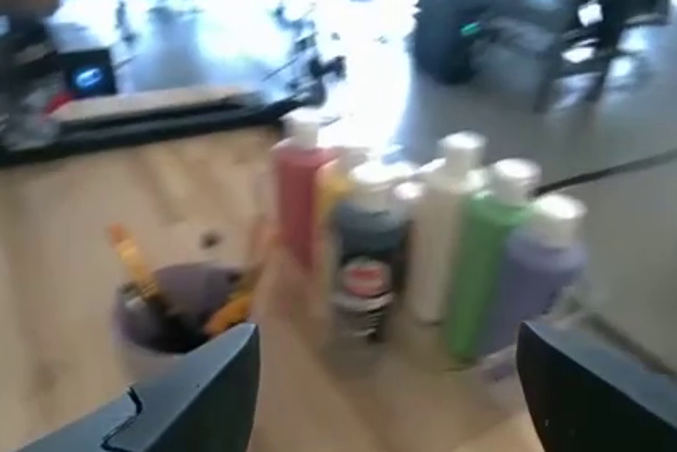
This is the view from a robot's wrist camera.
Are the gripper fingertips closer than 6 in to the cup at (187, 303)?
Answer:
No.
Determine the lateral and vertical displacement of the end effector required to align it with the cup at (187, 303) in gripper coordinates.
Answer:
Left 4.3 in, then down 3.1 in.
